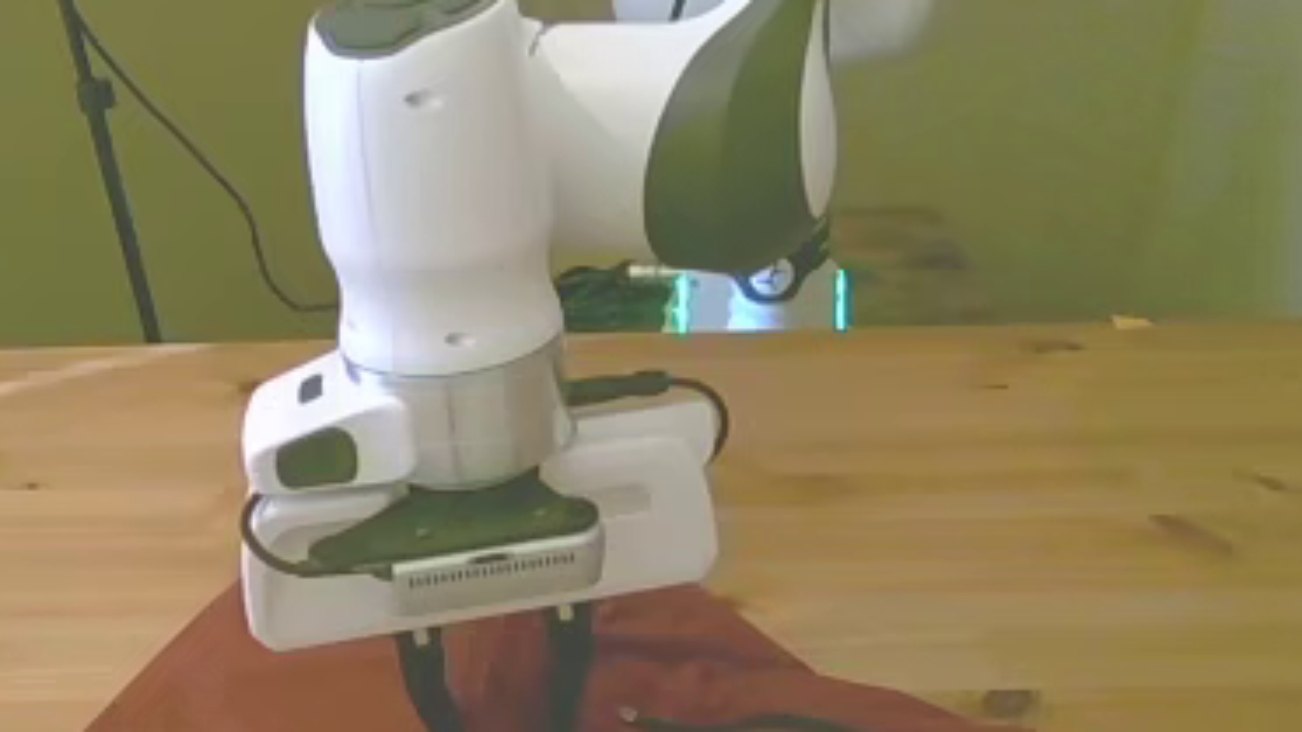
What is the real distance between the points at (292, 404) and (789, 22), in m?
0.241
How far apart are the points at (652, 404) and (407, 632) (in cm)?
14.3
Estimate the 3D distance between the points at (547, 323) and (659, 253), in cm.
6.0
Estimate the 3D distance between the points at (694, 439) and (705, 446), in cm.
0.8
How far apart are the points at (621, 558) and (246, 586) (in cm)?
15.4
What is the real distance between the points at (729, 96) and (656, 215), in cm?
5.3
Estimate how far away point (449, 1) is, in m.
0.460
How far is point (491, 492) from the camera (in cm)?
53.3
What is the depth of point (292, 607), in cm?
55.7
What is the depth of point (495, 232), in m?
0.477
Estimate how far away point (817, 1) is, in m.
0.548
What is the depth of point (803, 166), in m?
0.507
